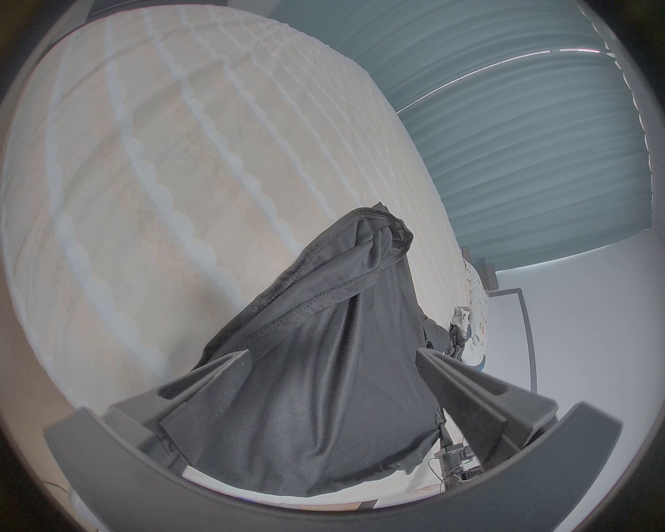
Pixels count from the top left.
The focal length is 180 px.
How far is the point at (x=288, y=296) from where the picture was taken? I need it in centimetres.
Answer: about 15.2 centimetres
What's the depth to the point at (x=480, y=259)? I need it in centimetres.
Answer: about 147.7 centimetres
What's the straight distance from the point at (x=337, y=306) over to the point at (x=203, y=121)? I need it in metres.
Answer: about 0.239 metres
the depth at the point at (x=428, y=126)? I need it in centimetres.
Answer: about 102.8 centimetres
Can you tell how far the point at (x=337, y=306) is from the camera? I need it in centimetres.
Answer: about 19.3 centimetres
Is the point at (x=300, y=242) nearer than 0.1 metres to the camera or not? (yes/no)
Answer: no
